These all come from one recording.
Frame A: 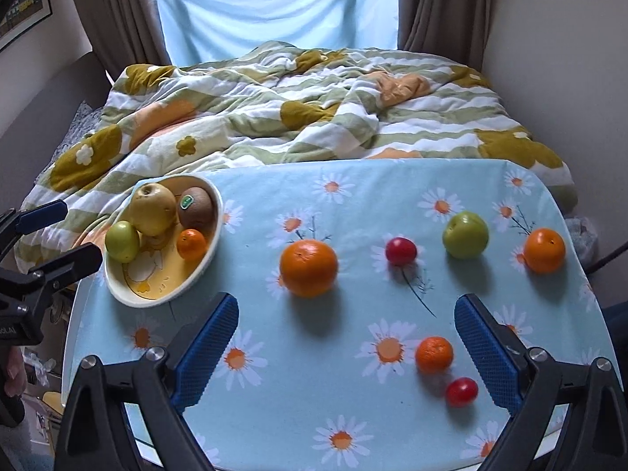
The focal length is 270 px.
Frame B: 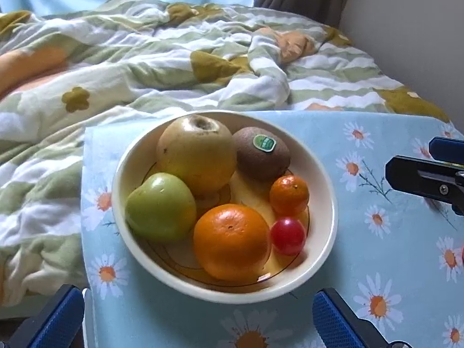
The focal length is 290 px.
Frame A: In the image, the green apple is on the right.
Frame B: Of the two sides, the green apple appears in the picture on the left.
